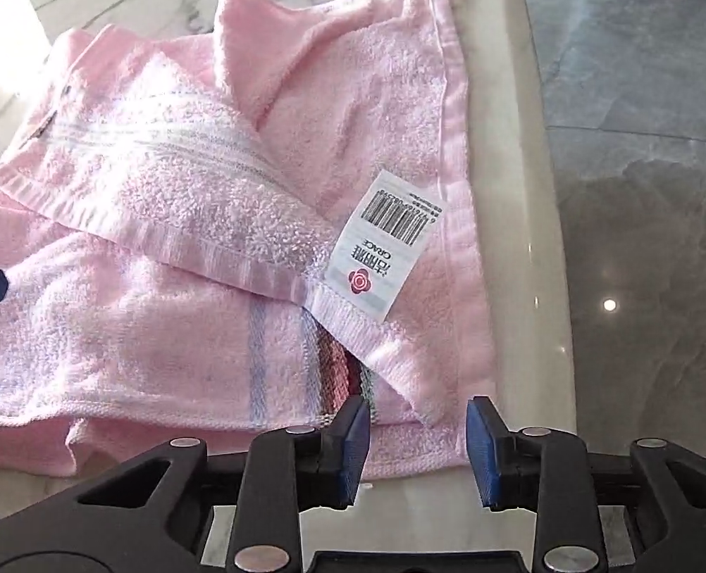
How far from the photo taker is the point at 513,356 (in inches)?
7.93

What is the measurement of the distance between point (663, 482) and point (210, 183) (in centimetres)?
20.8

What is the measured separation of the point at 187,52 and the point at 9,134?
15.7cm

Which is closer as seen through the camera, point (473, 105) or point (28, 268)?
point (28, 268)

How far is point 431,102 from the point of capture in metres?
0.28

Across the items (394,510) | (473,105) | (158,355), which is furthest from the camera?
(473,105)

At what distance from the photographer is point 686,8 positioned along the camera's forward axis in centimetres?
99.6

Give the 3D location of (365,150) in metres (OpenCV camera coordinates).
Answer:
(0.006, -0.072, 0.272)

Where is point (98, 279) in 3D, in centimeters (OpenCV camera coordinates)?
(-12.0, -0.3, 22.9)

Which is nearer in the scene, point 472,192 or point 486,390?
point 486,390

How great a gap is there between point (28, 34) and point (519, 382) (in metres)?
0.62

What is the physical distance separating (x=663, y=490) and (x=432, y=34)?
1.064 ft

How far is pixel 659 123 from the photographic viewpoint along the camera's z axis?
0.82m

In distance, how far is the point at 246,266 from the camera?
8.46 inches

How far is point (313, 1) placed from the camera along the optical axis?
371mm

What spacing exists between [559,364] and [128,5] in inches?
19.75

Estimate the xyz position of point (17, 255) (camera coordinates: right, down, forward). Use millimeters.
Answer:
(-193, -17, 257)

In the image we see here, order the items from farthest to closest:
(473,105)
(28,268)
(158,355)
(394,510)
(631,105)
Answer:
(631,105), (473,105), (28,268), (158,355), (394,510)

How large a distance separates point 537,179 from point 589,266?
1.758ft

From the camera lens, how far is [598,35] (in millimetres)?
967

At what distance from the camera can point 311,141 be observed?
0.28 meters

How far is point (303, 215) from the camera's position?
0.714ft

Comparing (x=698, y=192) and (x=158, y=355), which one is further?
(x=698, y=192)
